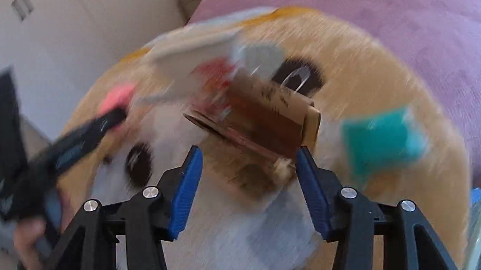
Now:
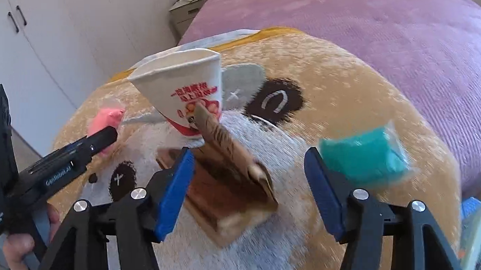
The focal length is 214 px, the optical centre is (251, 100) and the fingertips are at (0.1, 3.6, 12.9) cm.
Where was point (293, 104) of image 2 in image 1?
[313, 84]
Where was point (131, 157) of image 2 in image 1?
[146, 138]
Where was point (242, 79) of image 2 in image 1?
[260, 58]
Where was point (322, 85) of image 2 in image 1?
[341, 66]
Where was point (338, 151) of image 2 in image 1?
[359, 132]
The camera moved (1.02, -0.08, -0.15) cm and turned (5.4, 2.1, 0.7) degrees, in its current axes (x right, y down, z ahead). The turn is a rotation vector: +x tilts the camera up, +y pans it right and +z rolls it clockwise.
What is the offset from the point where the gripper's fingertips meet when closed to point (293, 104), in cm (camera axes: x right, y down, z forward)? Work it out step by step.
Match in image 1: (313, 84)
Lens distortion: too large to triangulate
Depth by eye ≈ 18.5 cm
Right of the camera = (x − centre x) × depth / focal length = (293 − 251) × 18.5 / 214 = 3.6 cm
Down from the camera = (y − centre y) × depth / focal length = (104 − 100) × 18.5 / 214 = 0.3 cm
From the fingertips = (right, down, depth) − fingertips = (3.6, 0.3, 18.5) − (0.1, 3.6, 12.9) = (3.5, -3.3, 5.6) cm
Between the fingers? no
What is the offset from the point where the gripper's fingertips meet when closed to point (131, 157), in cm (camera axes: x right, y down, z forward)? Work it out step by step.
Match in image 1: (146, 138)
Lens distortion: too large to triangulate
Depth by eye ≈ 20.0 cm
Right of the camera ≈ -13.0 cm
Down from the camera ≈ 6.3 cm
From the fingertips = (right, down, depth) − fingertips = (-13.0, 6.3, 20.0) − (0.1, 3.6, 12.9) = (-13.1, 2.7, 7.1) cm
Between the fingers? no
